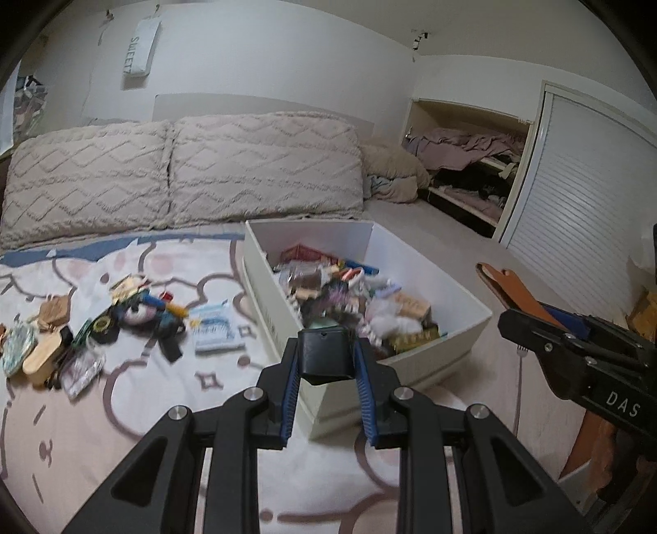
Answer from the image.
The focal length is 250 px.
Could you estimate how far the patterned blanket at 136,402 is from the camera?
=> It's about 19.6 centimeters away.
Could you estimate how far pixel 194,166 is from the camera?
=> It's about 61.2 centimeters away.
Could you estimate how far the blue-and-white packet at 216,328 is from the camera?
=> It's about 31.3 centimeters away.
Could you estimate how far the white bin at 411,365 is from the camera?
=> It's about 22.0 centimeters away.
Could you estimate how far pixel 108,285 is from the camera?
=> It's about 32.6 centimeters away.
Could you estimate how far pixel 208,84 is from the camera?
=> It's about 77.5 centimeters away.
